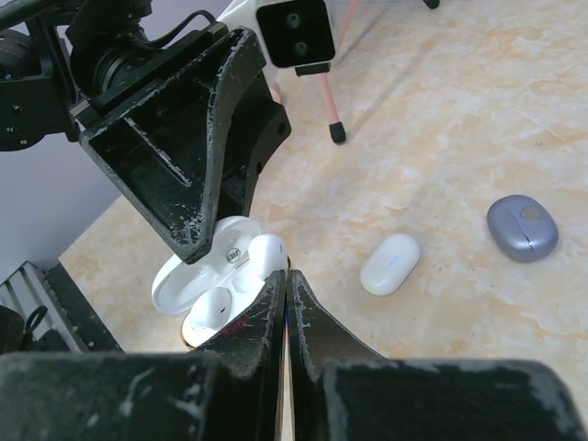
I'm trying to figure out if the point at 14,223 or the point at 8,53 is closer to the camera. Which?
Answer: The closer one is the point at 8,53.
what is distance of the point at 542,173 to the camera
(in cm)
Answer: Roughly 38.2 cm.
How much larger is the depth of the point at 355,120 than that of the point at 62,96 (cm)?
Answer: My estimate is 30.9 cm.
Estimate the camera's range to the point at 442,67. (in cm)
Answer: Its depth is about 54.3 cm.
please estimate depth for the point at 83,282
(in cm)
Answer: Somewhere near 58.3 cm.
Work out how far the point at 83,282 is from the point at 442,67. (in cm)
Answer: About 59.7 cm apart.
